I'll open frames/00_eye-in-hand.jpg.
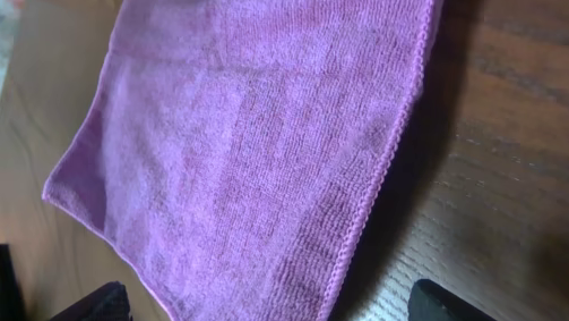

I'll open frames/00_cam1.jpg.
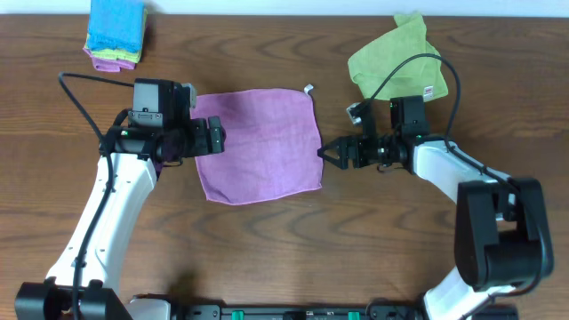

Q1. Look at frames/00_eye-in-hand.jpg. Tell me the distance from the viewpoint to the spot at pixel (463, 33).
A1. 14 centimetres

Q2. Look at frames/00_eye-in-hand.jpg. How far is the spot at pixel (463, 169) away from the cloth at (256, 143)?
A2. 10 centimetres

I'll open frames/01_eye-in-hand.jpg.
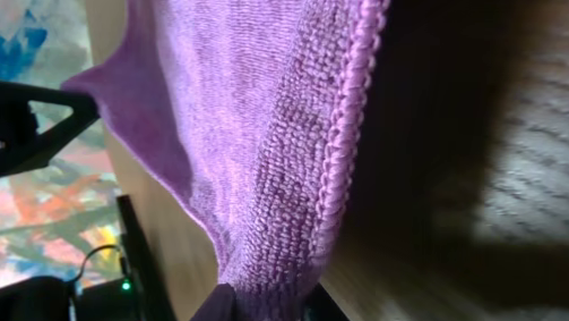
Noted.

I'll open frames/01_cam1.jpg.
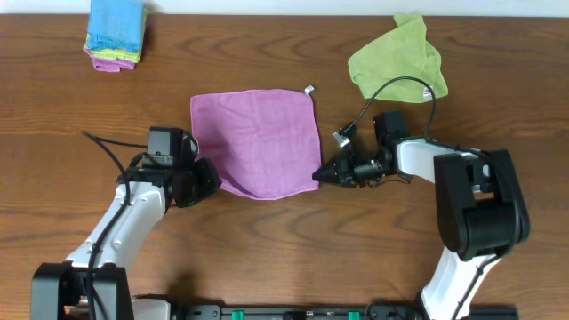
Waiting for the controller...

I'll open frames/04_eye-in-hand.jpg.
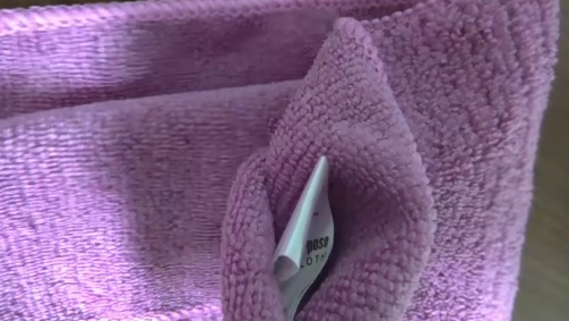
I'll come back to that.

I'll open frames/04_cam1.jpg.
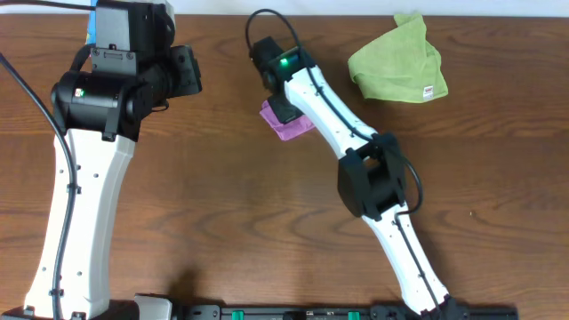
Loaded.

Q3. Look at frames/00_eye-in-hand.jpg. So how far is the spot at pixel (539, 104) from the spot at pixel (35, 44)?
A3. 69 centimetres

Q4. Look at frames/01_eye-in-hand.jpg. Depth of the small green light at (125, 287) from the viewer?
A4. 43 centimetres

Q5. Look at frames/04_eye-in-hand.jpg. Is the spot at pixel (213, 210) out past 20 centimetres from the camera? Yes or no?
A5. no

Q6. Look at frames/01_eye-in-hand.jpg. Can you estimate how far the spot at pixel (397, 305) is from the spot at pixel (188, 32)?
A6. 16 centimetres

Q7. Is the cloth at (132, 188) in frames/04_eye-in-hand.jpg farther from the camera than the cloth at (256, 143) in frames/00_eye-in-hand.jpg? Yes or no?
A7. no

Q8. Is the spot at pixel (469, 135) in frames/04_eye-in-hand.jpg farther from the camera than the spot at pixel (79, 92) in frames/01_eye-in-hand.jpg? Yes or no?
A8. no

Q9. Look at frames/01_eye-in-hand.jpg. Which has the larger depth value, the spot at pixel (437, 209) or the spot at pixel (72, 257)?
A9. the spot at pixel (72, 257)

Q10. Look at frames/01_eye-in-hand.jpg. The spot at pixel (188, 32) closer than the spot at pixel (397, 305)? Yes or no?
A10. no

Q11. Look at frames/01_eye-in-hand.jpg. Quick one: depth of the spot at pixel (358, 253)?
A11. 10 centimetres

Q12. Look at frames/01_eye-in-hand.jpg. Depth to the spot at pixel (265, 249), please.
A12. 8 centimetres

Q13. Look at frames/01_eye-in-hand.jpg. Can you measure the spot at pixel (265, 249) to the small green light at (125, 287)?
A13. 42 centimetres

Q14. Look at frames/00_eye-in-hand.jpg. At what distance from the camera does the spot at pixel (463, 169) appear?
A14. 13 centimetres

